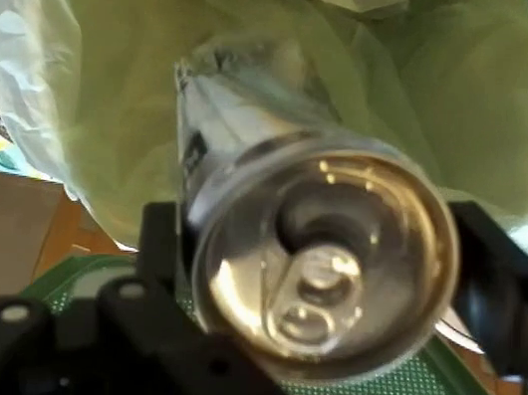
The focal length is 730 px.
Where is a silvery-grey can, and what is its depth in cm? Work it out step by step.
Pixel: (324, 272)
Endpoints: (184, 219), (443, 201)
Apparent size = sqrt((443 - 184)^2 + (219 - 201)^2) = 260 px
True size ≈ 5.2 cm
Depth = focal length * true size / apparent size = 730 * 5.2 / 260 = 14.6 cm
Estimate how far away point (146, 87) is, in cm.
39.3
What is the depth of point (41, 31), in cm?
31.2
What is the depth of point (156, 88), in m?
0.399
